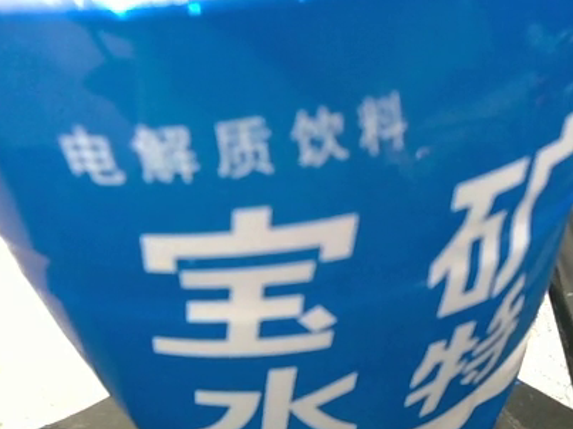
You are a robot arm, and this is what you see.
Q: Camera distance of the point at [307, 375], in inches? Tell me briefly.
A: The camera is separated from the point at [307, 375] by 2.2in.
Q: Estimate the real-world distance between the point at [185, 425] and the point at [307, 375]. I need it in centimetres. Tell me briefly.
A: Taking depth into account, the point at [185, 425] and the point at [307, 375] are 1.8cm apart.
